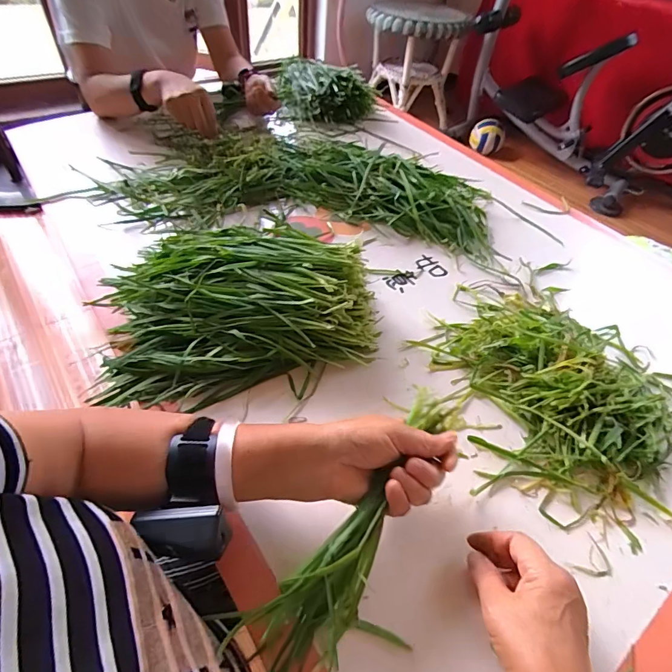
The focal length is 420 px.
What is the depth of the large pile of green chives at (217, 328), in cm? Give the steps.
Edge pixels: (90, 302), (368, 272)
Physical span ≈ 33.0 cm
Apparent span = √((368 − 90)² + (302 − 272)²) = 280 px
Depth = focal length × physical span ÷ apparent span = 420 × 33.0 ÷ 280 = 49.5 cm
